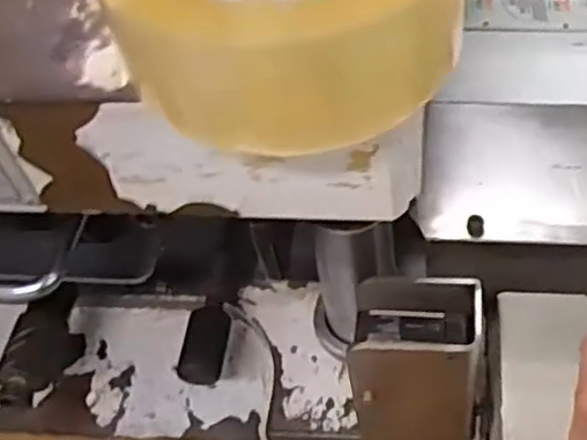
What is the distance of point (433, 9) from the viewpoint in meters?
0.256

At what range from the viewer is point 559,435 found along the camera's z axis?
31.9 cm

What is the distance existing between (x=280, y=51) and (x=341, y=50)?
0.83 inches

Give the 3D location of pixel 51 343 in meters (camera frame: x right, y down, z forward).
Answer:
(-0.139, 0.073, 0.467)

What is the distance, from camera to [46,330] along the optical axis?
46.4 cm

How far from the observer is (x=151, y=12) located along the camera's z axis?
23.1cm

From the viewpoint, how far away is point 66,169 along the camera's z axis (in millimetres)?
320

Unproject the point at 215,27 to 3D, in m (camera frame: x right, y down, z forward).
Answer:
(-0.023, -0.060, 0.233)

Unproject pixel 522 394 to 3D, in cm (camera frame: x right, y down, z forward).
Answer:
(10.7, 8.1, 33.2)

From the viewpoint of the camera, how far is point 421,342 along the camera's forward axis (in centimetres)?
32.4

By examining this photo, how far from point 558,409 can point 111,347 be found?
302 mm

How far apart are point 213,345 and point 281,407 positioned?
5.4 centimetres

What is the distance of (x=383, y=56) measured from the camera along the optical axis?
252mm

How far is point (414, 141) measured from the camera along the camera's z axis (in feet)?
0.966

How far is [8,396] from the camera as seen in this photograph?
448mm
